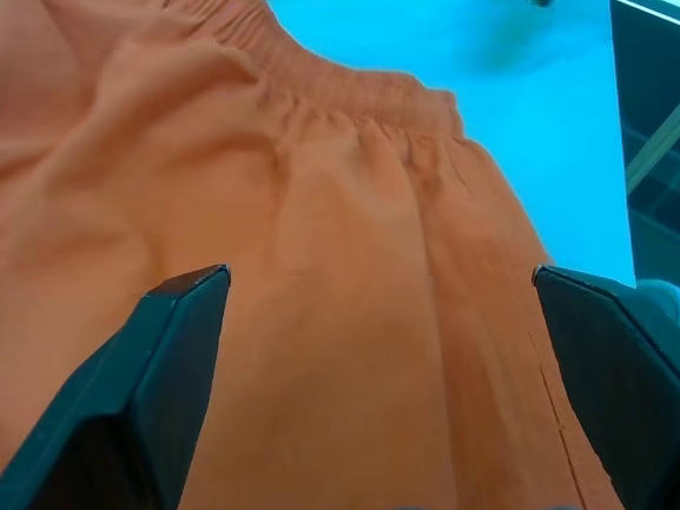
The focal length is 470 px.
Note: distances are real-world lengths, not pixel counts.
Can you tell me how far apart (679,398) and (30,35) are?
9.91 inches

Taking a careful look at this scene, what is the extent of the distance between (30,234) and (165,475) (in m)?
0.129

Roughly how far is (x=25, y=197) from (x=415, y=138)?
157 mm

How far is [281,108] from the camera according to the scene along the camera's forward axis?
207 mm

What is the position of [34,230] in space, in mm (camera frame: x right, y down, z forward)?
(-106, -9, 160)

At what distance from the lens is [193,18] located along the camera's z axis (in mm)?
214

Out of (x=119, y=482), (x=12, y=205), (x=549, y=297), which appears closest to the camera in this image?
(x=119, y=482)

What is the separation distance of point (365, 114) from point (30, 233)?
0.143 metres

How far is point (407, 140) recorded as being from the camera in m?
0.209

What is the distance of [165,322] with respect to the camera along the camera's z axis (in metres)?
0.071

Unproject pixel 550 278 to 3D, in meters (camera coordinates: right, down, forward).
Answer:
(0.045, 0.005, 0.100)

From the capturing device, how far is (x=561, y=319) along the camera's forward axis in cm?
9.4

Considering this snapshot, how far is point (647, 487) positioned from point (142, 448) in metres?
0.072

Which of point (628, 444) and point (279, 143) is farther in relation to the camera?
point (279, 143)

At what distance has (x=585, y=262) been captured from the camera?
19.0 centimetres

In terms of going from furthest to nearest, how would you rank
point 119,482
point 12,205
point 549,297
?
point 12,205, point 549,297, point 119,482

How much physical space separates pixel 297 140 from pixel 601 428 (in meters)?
0.154

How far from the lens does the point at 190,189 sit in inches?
7.09

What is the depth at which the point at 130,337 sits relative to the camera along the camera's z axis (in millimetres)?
69

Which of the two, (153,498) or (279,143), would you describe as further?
(279,143)

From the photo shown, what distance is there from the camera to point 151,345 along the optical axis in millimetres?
67

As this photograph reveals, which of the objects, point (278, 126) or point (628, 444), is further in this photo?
point (278, 126)

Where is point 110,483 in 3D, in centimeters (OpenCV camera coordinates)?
(-3.0, 3.0, 6.1)
